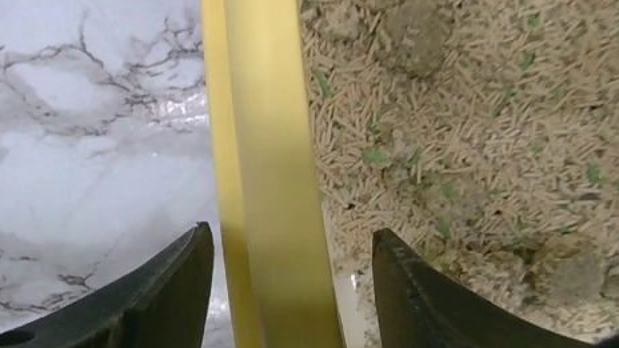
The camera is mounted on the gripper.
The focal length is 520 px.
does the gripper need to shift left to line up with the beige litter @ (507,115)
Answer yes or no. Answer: no
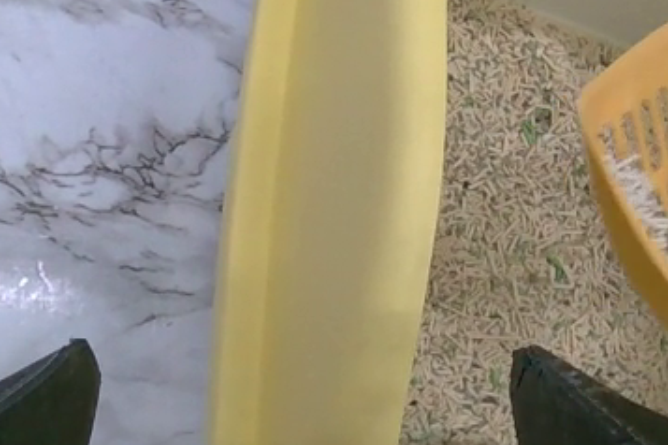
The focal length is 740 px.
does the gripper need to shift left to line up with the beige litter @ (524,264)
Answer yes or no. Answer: no
